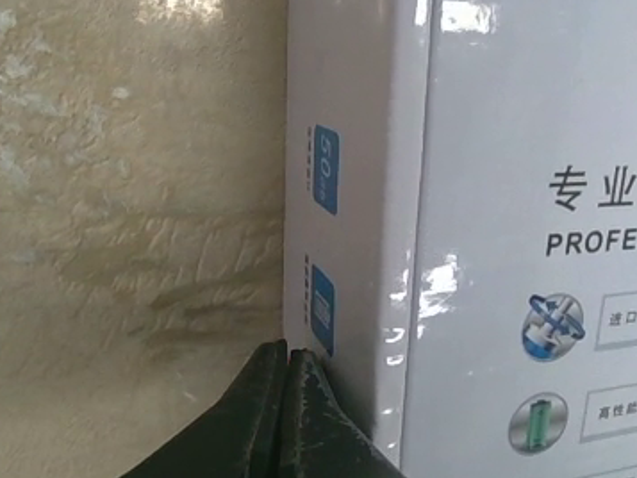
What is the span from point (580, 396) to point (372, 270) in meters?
0.052

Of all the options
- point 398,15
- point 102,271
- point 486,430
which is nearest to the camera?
point 398,15

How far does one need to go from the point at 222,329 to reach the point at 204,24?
72 millimetres

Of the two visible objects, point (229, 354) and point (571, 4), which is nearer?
point (571, 4)

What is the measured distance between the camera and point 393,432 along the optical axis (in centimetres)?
12.0

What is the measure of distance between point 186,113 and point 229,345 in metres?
0.058

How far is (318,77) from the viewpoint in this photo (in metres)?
0.135

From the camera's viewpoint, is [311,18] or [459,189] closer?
[459,189]

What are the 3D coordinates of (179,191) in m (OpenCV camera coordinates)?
(-0.032, -0.011, 0.159)

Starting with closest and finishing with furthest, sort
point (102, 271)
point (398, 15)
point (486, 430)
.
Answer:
point (398, 15) < point (486, 430) < point (102, 271)

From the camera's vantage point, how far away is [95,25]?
144mm

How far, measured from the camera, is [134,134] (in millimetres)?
153

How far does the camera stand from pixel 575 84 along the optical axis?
0.113 meters

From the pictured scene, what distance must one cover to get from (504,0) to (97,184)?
0.093 metres

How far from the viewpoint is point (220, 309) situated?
17.0 centimetres

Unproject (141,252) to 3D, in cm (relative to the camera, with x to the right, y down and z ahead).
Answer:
(-4.1, 0.3, 16.0)

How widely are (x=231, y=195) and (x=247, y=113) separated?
0.019 metres

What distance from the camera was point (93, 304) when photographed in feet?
0.524

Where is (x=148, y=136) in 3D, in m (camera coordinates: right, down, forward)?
(-0.037, -0.023, 0.154)

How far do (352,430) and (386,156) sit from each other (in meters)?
0.041

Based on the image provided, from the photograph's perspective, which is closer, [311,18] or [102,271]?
[311,18]

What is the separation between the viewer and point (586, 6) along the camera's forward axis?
110 mm

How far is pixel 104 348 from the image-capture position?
0.163 m
